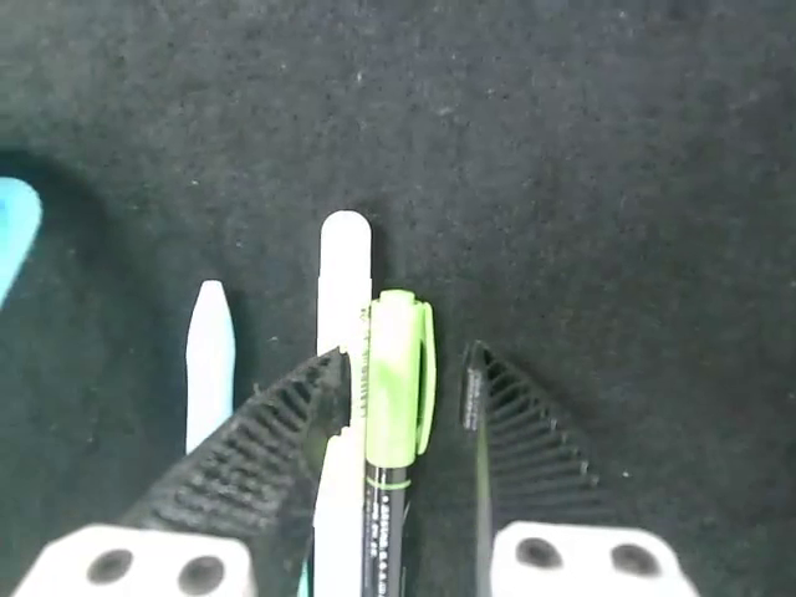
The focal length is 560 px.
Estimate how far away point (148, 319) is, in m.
0.146
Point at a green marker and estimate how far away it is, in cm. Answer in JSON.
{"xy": [396, 374], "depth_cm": 13.3}
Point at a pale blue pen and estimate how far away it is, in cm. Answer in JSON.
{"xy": [208, 362], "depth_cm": 13.9}
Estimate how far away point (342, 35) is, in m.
0.130
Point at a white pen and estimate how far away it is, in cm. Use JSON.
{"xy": [343, 268], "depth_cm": 13.3}
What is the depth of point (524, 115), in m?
0.129
